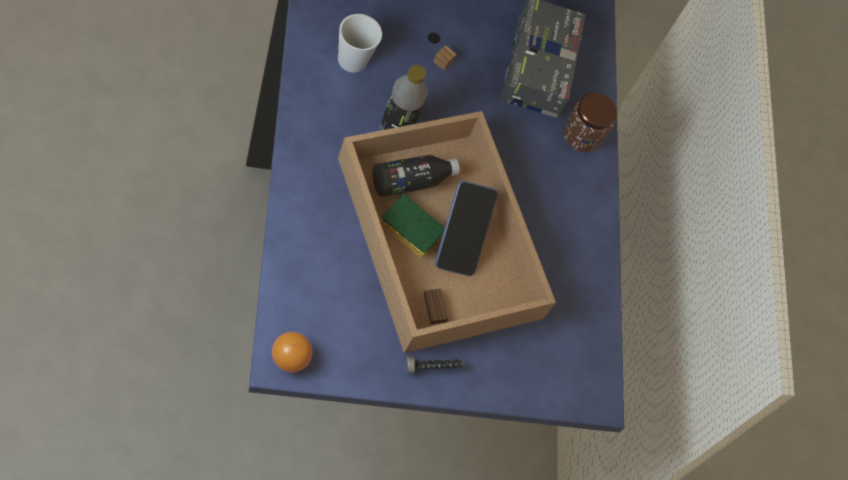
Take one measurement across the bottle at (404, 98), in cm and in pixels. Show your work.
Actual size ≈ 5.7 cm
Opposite edges: (391, 94), (422, 105)
Size in pixels = √((422 − 391)² + (105 − 94)²) = 33 px
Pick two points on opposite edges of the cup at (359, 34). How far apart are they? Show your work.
Actual size ≈ 10.2 cm
Opposite edges: (358, 71), (361, 14)
Size in pixels = √((361 − 358)² + (71 − 14)²) = 57 px
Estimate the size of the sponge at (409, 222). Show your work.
Actual size ≈ 9.9 cm
Opposite edges: (390, 207), (434, 243)
Size in pixels = √((434 − 390)² + (243 − 207)²) = 57 px
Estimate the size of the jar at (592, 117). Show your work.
Actual size ≈ 11.4 cm
Opposite edges: (573, 147), (607, 96)
Size in pixels = √((607 − 573)² + (147 − 96)²) = 61 px
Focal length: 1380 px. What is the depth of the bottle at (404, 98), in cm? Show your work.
Depth = focal length × actual size / size in pixels = 1380 × 5.7 / 33 = 238.4 cm
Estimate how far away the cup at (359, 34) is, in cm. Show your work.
Depth = focal length × actual size / size in pixels = 1380 × 10.2 / 57 = 246.9 cm
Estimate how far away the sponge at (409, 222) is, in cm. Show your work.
Depth = focal length × actual size / size in pixels = 1380 × 9.9 / 57 = 239.7 cm
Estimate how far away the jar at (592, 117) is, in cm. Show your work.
Depth = focal length × actual size / size in pixels = 1380 × 11.4 / 61 = 257.9 cm
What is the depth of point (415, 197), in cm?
245.3
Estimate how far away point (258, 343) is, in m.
2.28
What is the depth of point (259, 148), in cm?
338.2
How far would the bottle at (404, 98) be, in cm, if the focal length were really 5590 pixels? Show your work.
Depth = focal length × actual size / size in pixels = 5590 × 5.7 / 33 = 965.5 cm
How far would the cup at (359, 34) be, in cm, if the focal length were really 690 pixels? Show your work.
Depth = focal length × actual size / size in pixels = 690 × 10.2 / 57 = 123.5 cm
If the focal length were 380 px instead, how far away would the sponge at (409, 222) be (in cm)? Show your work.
Depth = focal length × actual size / size in pixels = 380 × 9.9 / 57 = 66.0 cm
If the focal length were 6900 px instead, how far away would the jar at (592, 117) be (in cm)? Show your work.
Depth = focal length × actual size / size in pixels = 6900 × 11.4 / 61 = 1289.5 cm
